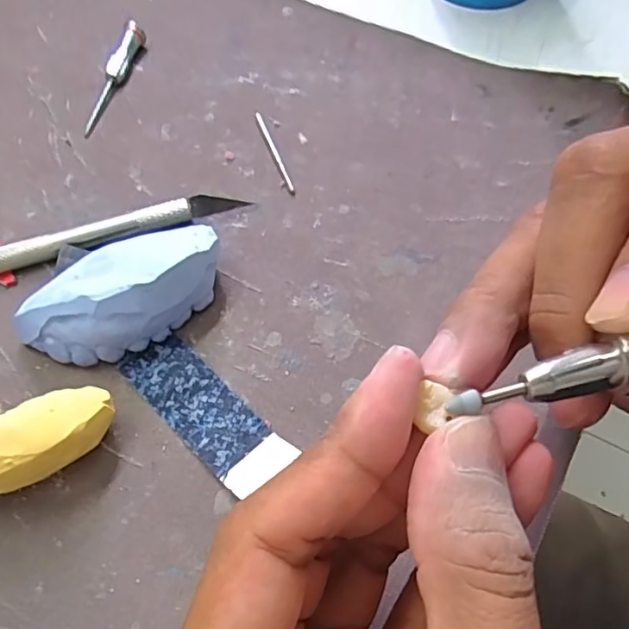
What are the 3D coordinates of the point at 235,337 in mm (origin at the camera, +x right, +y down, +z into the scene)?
(-26, 10, 191)

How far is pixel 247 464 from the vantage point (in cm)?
16.3

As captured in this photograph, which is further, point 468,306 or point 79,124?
point 79,124

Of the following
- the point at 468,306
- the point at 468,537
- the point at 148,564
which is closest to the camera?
the point at 468,537

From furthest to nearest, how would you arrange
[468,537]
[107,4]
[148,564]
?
[107,4]
[148,564]
[468,537]

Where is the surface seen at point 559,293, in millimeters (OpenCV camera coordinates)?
(48, -3, 108)

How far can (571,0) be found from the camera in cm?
29.5

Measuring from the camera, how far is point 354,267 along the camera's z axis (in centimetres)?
20.7

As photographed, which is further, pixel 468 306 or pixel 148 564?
pixel 148 564

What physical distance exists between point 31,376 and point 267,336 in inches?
3.01

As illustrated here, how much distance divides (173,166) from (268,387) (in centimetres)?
10.6

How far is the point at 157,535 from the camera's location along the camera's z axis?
15.3 cm

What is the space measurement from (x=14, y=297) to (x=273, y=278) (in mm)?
89

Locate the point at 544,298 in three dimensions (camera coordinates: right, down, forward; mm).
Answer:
(46, -2, 111)

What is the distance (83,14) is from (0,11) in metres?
0.037

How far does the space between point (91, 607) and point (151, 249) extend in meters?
0.108

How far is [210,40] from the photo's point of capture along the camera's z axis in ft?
0.927

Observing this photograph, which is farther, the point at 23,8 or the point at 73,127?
the point at 23,8

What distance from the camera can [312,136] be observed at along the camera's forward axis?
9.66 inches

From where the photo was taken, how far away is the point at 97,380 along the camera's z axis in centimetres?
18.3

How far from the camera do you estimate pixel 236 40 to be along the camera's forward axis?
28.1cm

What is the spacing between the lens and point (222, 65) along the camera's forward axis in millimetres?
273

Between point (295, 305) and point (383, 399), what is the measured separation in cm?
10.4
